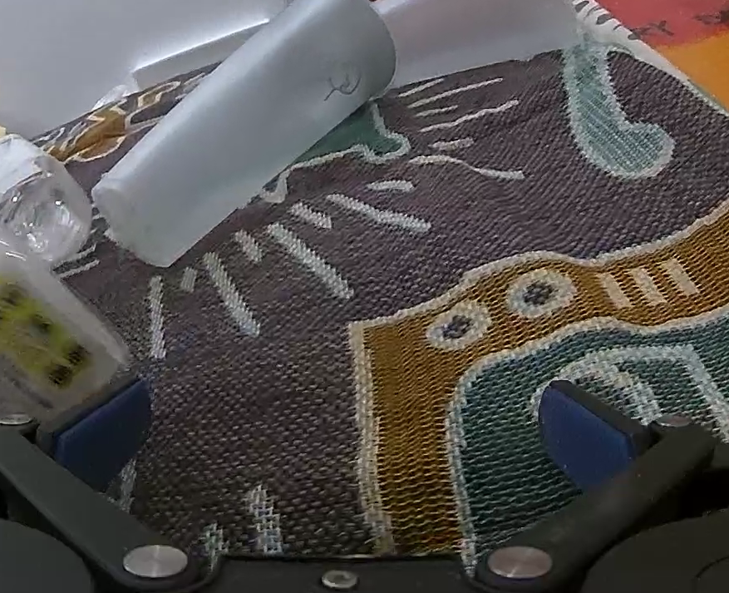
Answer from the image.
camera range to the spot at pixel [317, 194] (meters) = 0.30
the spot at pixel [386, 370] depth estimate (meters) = 0.20
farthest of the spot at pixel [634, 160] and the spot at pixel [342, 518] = spot at pixel [634, 160]
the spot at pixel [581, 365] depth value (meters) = 0.16
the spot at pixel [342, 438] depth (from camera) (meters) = 0.18
